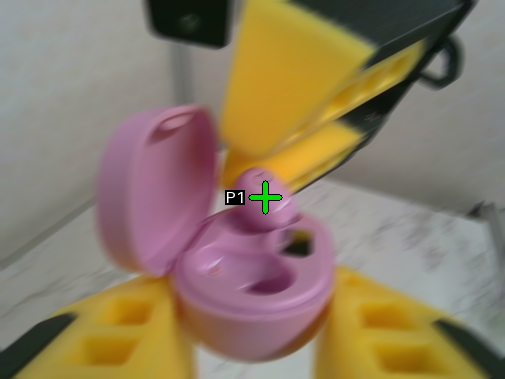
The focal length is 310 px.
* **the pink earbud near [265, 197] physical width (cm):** 2.0
